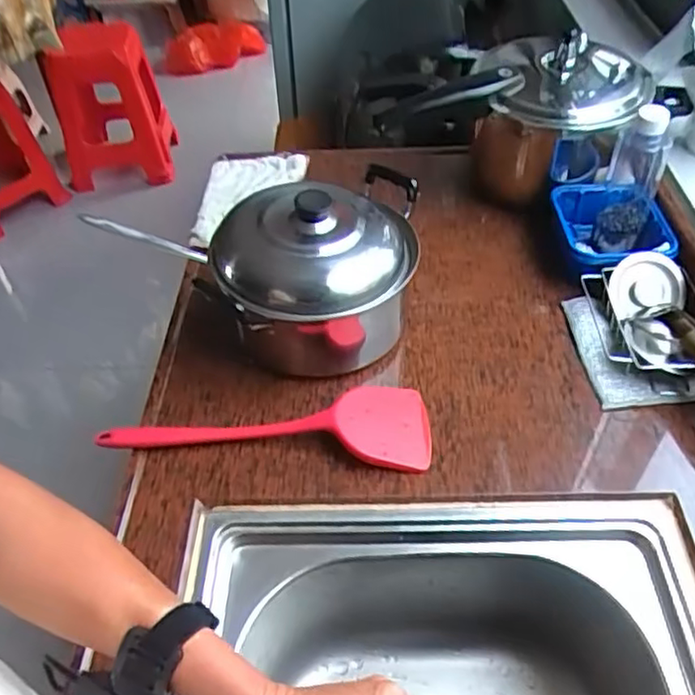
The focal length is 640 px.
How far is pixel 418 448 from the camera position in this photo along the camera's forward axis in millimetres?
616

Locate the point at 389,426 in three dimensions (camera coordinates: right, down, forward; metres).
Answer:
(0.041, 0.077, 0.624)

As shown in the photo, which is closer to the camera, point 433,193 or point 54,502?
point 54,502

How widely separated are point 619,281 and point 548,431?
0.696ft

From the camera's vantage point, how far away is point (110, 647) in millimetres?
386

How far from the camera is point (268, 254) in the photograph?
0.622 metres

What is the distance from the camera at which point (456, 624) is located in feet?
2.207

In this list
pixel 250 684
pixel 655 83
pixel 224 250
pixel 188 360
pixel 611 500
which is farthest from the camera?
pixel 655 83

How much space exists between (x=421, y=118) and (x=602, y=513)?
86.0cm

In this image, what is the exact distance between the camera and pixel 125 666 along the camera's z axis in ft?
1.237

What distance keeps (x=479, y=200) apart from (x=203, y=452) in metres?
0.564

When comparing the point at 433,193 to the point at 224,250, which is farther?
the point at 433,193

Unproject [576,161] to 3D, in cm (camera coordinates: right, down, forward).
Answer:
(30.7, -24.9, 86.1)

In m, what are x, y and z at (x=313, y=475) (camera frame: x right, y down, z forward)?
(-0.032, 0.121, 0.608)

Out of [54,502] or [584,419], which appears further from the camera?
[584,419]

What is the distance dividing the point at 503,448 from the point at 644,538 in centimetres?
14.2

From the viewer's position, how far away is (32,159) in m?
2.375

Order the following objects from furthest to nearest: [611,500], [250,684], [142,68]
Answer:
[142,68] → [611,500] → [250,684]

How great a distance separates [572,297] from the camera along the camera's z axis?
0.746 metres

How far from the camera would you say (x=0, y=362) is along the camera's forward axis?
226.7 centimetres

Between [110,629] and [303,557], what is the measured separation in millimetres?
225

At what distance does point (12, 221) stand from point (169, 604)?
241.7cm

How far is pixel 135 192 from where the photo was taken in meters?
2.511
